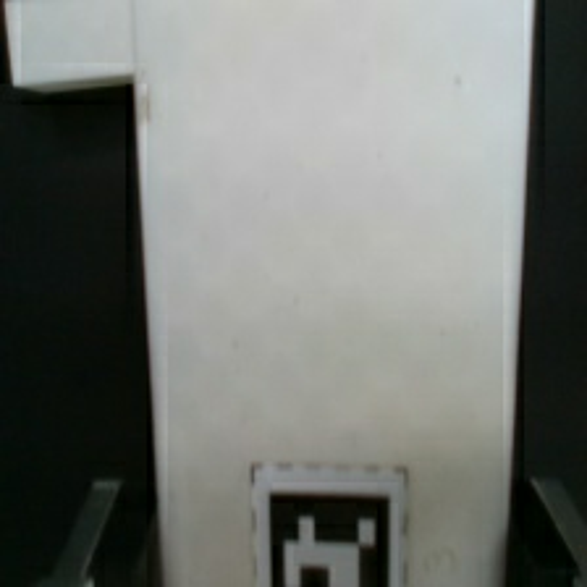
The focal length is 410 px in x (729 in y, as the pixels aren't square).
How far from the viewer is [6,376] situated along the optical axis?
209mm

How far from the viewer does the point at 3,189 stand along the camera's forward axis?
0.657 feet
